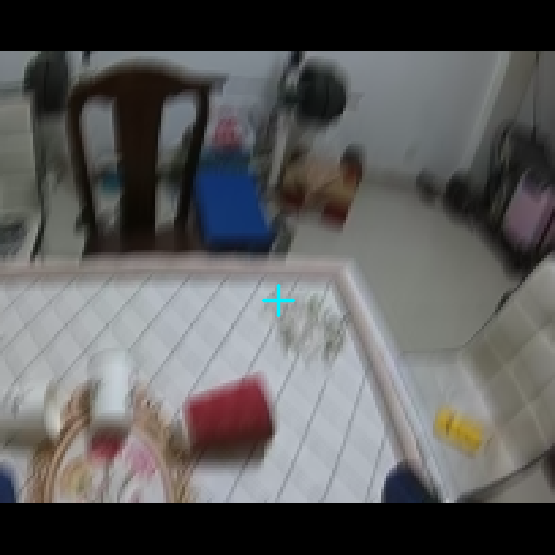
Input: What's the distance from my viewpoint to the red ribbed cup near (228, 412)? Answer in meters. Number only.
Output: 0.51
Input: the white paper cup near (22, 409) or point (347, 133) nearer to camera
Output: white paper cup near (22, 409)
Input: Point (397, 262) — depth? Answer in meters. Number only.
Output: 2.32
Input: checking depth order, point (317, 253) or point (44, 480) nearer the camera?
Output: point (44, 480)
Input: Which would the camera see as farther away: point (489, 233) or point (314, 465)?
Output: point (489, 233)
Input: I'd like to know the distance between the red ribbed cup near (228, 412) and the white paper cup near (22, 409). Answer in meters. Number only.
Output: 0.26
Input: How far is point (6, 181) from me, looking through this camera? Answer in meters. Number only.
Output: 1.25
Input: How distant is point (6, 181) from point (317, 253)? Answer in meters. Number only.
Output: 1.46
